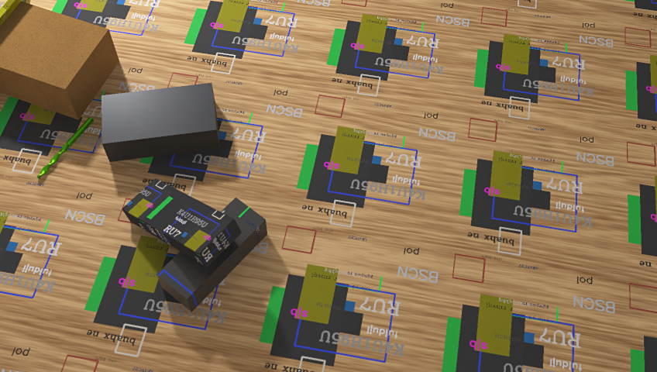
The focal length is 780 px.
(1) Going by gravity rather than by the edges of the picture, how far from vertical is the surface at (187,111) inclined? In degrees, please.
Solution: about 90 degrees
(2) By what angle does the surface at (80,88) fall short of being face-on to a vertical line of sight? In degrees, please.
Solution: about 90 degrees
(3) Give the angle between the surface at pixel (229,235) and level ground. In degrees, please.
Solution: about 68 degrees
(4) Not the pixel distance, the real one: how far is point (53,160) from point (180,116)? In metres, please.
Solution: about 0.13 meters
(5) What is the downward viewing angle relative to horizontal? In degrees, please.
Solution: about 58 degrees
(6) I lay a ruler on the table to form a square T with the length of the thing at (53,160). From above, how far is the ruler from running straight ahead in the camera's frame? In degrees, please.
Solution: about 60 degrees
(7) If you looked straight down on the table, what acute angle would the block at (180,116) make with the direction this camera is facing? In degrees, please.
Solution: about 80 degrees
